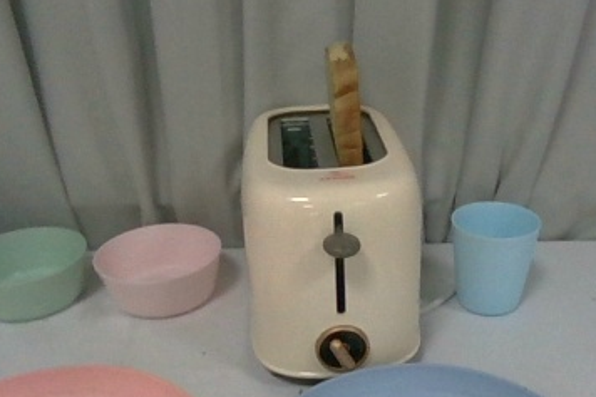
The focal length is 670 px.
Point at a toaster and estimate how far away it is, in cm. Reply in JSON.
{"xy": [330, 228], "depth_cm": 45.1}
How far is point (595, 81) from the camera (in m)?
0.612
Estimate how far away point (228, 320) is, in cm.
61.5
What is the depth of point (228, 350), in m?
0.574
